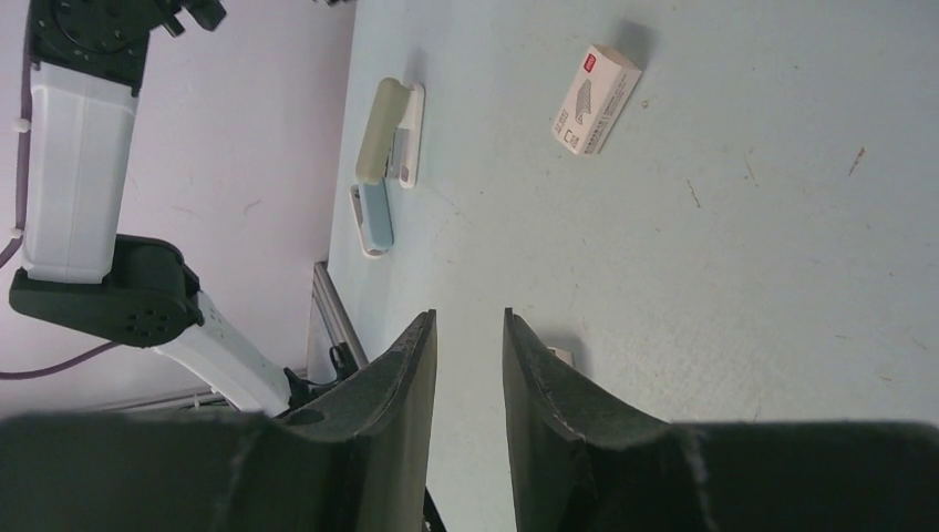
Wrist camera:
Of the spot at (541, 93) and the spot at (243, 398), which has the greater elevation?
It's the spot at (243, 398).
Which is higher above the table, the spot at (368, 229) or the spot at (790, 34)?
The spot at (368, 229) is higher.
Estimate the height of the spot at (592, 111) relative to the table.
Its height is 1.9 centimeters.
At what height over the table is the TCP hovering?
I'd estimate 14.1 centimeters.
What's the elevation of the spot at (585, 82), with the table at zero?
It's 2.0 centimeters up.
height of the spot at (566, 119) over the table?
Its height is 2.0 centimeters.
